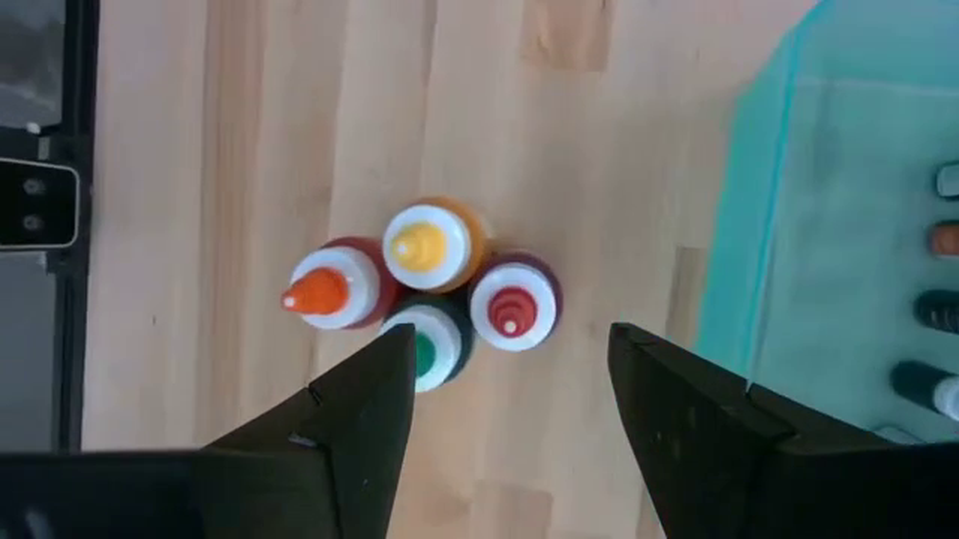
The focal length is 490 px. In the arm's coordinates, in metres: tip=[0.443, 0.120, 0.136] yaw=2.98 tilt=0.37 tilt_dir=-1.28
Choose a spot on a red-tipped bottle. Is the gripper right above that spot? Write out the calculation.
Red-tipped bottle: at (514, 303)
Going straight down, the gripper lands at: (533, 322)
Offset right in the picture ≈ -0.006 m
Offset up in the picture ≈ 0.006 m
Picture right, in the arm's axes = (cos(yaw), sin(yaw)) = (cos(2.98), sin(2.98)) = (-0.987, 0.161)
Picture up, in the arm's axes = (-sin(yaw), cos(yaw)) = (-0.161, -0.987)
Move = offset right × picture right + offset up × picture up = -0.006 × (-0.987, 0.161) + 0.006 × (-0.161, -0.987) = (0.005, -0.007) m
Target = tip + move = (0.443, 0.120) + (0.005, -0.007) = (0.448, 0.113) m
Length of the move = √(0.005² + (-0.007)²) = 0.009 m
Lined up (within 0.02 m)? 0.009 < 0.02, so yes
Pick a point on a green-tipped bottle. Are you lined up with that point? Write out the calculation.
Green-tipped bottle: at (430, 345)
Going straight down, the gripper lands at: (533, 322)
Offset right in the picture ≈ -0.033 m
Offset up in the picture ≈ -0.008 m
Picture right, in the arm's axes = (cos(yaw), sin(yaw)) = (cos(2.98), sin(2.98)) = (-0.987, 0.161)
Picture up, in the arm's axes = (-sin(yaw), cos(yaw)) = (-0.161, -0.987)
Move = offset right × picture right + offset up × picture up = -0.033 × (-0.987, 0.161) + (-0.008) × (-0.161, -0.987) = (0.034, 0.003) m
Target = tip + move = (0.443, 0.120) + (0.034, 0.003) = (0.477, 0.123) m
Length of the move = √(0.034² + 0.003²) = 0.034 m
Lined up (within 0.02 m)? 0.034 ≥ 0.02, so no
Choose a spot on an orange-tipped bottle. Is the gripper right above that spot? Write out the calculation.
Orange-tipped bottle: at (333, 288)
Going straight down, the gripper lands at: (533, 322)
Offset right in the picture ≈ -0.062 m
Offset up in the picture ≈ 0.010 m
Picture right, in the arm's axes = (cos(yaw), sin(yaw)) = (cos(2.98), sin(2.98)) = (-0.987, 0.161)
Picture up, in the arm's axes = (-sin(yaw), cos(yaw)) = (-0.161, -0.987)
Move = offset right × picture right + offset up × picture up = -0.062 × (-0.987, 0.161) + 0.010 × (-0.161, -0.987) = (0.060, -0.020) m
Target = tip + move = (0.443, 0.120) + (0.060, -0.020) = (0.503, 0.100) m
Length of the move = √(0.060² + (-0.020)²) = 0.063 m
Lined up (within 0.02 m)? 0.063 ≥ 0.02, so no
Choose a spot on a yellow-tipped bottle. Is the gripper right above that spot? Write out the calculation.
Yellow-tipped bottle: at (432, 244)
Going straight down, the gripper lands at: (533, 322)
Offset right in the picture ≈ -0.030 m
Offset up in the picture ≈ 0.024 m
Picture right, in the arm's axes = (cos(yaw), sin(yaw)) = (cos(2.98), sin(2.98)) = (-0.987, 0.161)
Picture up, in the arm's axes = (-sin(yaw), cos(yaw)) = (-0.161, -0.987)
Move = offset right × picture right + offset up × picture up = -0.030 × (-0.987, 0.161) + 0.024 × (-0.161, -0.987) = (0.026, -0.029) m
Target = tip + move = (0.443, 0.120) + (0.026, -0.029) = (0.469, 0.091) m
Length of the move = √(0.026² + (-0.029)²) = 0.039 m
Lined up (within 0.02 m)? 0.039 ≥ 0.02, so no
